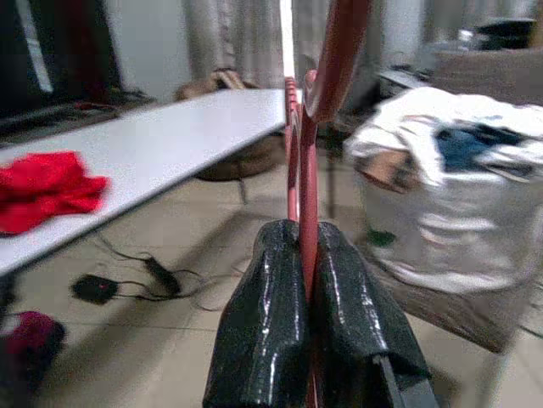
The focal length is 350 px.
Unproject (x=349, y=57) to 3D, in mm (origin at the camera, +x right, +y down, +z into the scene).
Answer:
(14, -26, 61)

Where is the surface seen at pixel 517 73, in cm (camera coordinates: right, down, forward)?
(60.5, -32.2, 84.9)

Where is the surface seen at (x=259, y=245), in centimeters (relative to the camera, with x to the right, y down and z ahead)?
(-0.3, 0.9, 7.9)

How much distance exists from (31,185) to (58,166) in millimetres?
48

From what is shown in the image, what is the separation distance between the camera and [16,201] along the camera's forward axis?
49.1 cm

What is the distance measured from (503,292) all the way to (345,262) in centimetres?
75.7

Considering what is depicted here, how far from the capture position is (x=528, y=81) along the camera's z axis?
0.835 m

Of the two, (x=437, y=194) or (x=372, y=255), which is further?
(x=372, y=255)

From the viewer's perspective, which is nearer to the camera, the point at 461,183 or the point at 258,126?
the point at 461,183

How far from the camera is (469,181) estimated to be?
58.9 cm

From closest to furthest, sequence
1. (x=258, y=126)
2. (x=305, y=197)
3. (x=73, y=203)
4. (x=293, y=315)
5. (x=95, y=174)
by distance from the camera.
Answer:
(x=293, y=315)
(x=305, y=197)
(x=73, y=203)
(x=95, y=174)
(x=258, y=126)

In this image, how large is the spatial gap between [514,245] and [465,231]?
0.115 meters

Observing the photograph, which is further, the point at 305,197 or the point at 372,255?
the point at 372,255

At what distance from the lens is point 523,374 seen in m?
0.907

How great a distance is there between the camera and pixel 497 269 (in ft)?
2.216

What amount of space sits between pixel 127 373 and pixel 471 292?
0.898 metres

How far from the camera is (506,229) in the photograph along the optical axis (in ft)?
2.090

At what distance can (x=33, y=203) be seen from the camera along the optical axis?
0.498 m

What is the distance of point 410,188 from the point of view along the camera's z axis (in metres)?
0.633

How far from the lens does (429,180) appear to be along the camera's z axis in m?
0.600

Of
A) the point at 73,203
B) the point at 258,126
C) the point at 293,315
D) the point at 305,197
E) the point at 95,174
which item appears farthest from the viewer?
the point at 258,126

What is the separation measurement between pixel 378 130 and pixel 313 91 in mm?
695

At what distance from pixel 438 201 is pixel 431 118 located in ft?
0.518
